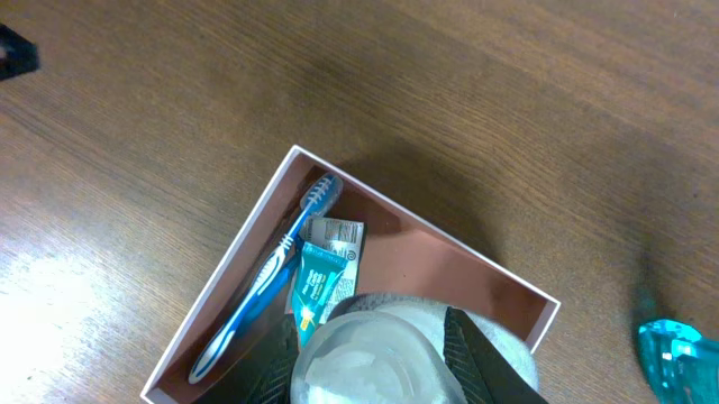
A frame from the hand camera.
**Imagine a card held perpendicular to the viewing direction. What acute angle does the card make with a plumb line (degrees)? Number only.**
84

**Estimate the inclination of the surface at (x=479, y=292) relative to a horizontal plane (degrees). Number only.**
2

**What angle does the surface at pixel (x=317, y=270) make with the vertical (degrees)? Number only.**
79

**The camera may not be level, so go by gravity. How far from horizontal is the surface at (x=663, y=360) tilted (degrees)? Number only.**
89

